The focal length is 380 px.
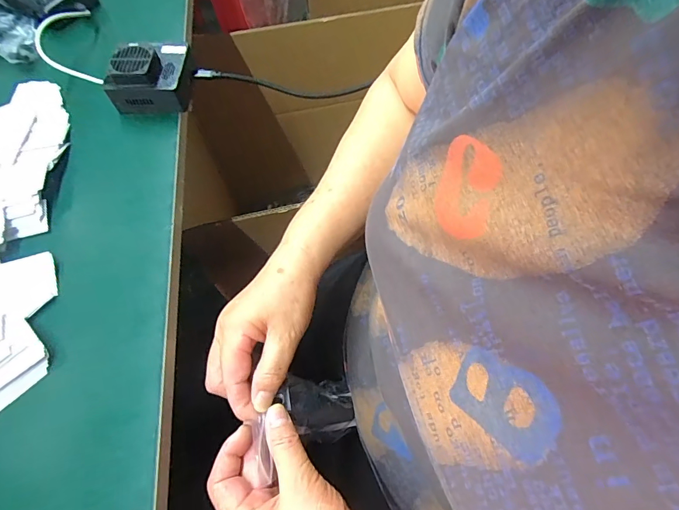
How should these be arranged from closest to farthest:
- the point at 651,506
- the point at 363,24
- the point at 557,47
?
the point at 651,506
the point at 557,47
the point at 363,24

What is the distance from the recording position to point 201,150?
2.296 feet

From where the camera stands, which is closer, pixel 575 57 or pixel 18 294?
pixel 575 57

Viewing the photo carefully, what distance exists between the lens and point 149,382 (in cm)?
29.0

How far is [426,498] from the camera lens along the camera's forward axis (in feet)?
0.980

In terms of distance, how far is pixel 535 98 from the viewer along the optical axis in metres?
0.152

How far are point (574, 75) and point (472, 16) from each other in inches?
2.31

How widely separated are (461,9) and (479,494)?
24.0cm

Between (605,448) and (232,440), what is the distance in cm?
25.4

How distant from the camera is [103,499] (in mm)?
259

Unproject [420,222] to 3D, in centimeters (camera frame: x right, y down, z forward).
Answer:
(4.3, -1.7, 19.9)

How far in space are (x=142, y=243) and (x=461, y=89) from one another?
29.4 centimetres

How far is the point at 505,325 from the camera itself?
0.156 m

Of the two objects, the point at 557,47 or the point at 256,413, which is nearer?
the point at 557,47

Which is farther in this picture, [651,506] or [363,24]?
[363,24]

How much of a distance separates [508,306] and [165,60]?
0.416m

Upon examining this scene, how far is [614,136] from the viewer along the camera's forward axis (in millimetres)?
128

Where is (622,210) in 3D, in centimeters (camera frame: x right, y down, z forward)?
(9.6, -1.5, 12.8)

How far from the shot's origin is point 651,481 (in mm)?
122

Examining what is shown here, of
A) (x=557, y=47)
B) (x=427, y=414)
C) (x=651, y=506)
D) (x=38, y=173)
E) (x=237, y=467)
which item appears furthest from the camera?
(x=38, y=173)

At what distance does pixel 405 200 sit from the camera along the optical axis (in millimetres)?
212

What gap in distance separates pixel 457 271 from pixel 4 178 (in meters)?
0.430

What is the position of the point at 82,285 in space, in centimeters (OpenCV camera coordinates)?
(-22.1, 2.6, 32.5)
